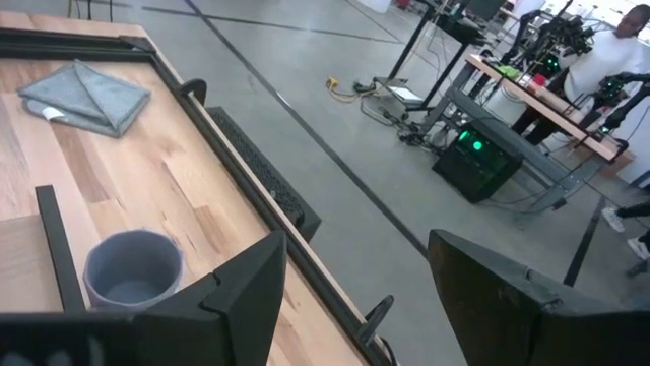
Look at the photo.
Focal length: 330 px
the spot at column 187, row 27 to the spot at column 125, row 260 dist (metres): 2.953
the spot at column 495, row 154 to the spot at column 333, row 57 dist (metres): 2.022
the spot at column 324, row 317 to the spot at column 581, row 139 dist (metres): 2.440
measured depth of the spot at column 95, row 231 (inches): 17.2
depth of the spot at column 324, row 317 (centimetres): 48.2
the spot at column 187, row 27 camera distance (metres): 2.777
